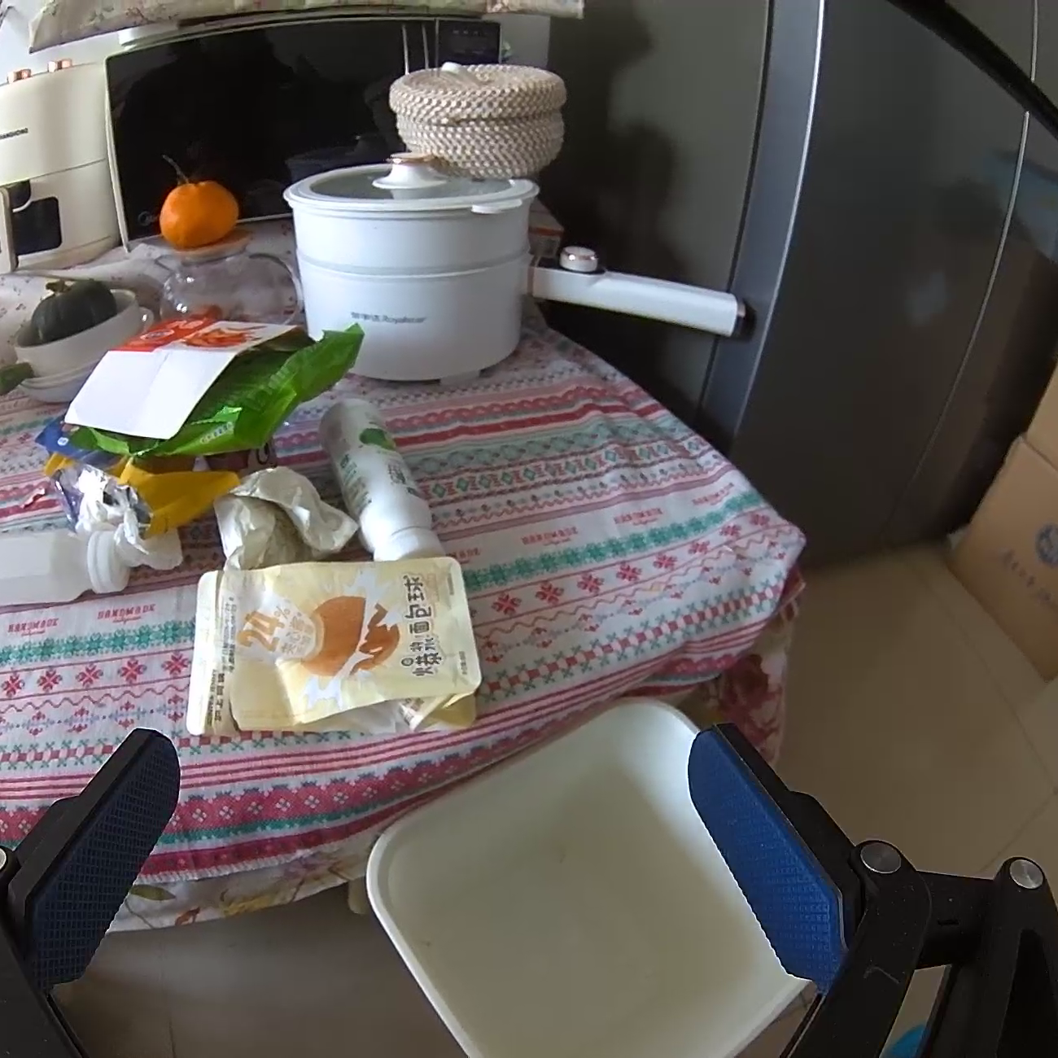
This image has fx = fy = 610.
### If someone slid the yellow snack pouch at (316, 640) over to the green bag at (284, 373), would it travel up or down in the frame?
Up

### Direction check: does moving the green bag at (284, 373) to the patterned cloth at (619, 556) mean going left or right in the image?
Right

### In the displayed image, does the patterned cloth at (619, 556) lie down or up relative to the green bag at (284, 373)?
Down

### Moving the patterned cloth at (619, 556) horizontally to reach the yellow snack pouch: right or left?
Left

